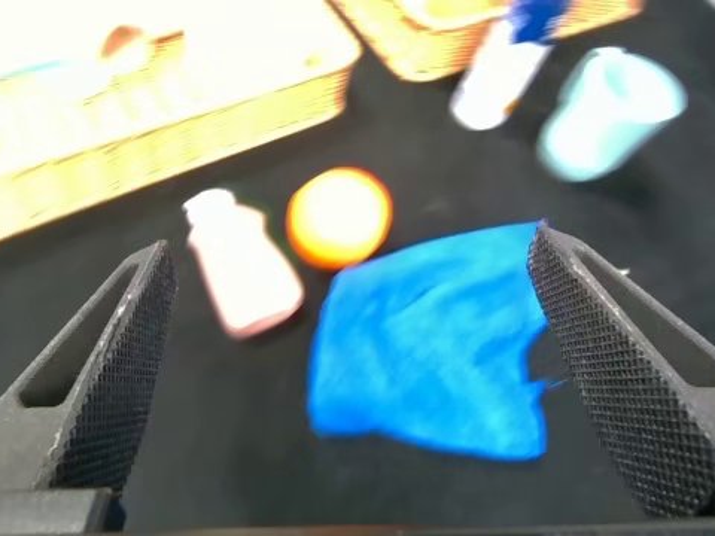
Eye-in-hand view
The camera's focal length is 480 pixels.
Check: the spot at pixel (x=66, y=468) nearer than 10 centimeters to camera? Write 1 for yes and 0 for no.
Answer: 1
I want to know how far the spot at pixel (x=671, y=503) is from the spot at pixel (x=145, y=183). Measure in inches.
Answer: 15.2 inches
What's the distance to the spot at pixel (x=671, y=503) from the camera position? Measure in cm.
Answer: 8.1 centimeters
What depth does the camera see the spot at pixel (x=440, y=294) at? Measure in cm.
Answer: 35.4 centimeters
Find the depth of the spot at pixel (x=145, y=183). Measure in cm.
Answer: 37.8 centimeters
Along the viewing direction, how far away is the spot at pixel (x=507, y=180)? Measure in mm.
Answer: 476 millimeters
